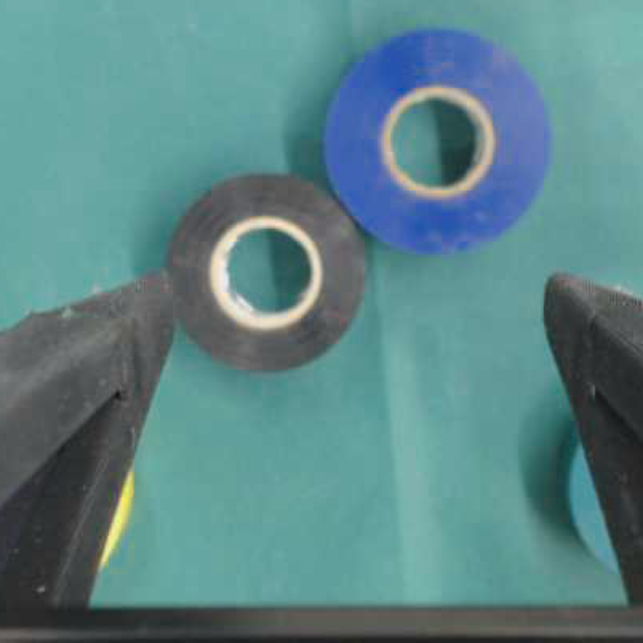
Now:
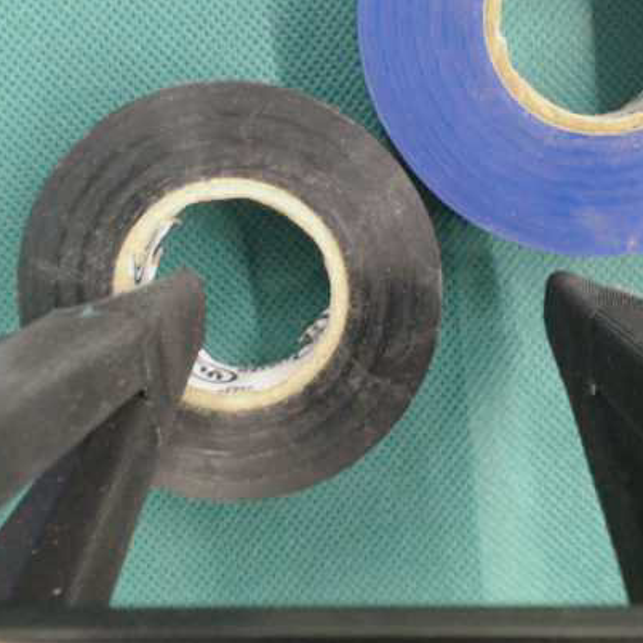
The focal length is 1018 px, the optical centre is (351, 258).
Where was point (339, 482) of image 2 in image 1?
[317, 372]
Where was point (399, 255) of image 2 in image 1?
[345, 252]
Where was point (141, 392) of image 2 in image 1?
on the gripper
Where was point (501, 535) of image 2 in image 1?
[399, 399]
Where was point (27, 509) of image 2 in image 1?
on the gripper
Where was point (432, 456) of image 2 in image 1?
[364, 358]
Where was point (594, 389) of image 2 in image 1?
on the gripper
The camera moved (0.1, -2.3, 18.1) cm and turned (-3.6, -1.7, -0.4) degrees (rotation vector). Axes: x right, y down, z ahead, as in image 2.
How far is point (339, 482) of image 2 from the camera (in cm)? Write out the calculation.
In image 1: (317, 372)
Lens distortion: small
Corrected for the turn = (317, 372) rotated by (3.6, 1.7, 0.4) degrees = (347, 307)
Parallax in y = 307 − 482 = -175 px
Pixels from centre = 307 − 258 = 49 px
Depth = (focal length × move down − pixels from centre × move ahead) ÷ parallax = (1018 × (-2.3) − 49 × 18.1) ÷ (-175) = (-2341.4 − 886.9) ÷ (-175) = -3228.3 ÷ (-175) = 18.4 cm
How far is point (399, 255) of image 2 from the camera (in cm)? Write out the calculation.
In image 1: (345, 252)
Lens distortion: small
Corrected for the turn = (345, 252) rotated by (3.6, 1.7, 0.4) degrees = (376, 188)
Parallax in y = 188 − 255 = -67 px
Pixels from centre = 188 − 258 = -70 px
Depth = (focal length × move down − pixels from centre × move ahead) ÷ parallax = (1018 × (-2.3) − (-70) × 18.1) ÷ (-67) = (-2341.4 − (-1267)) ÷ (-67) = -1074.4 ÷ (-67) = 16.0 cm
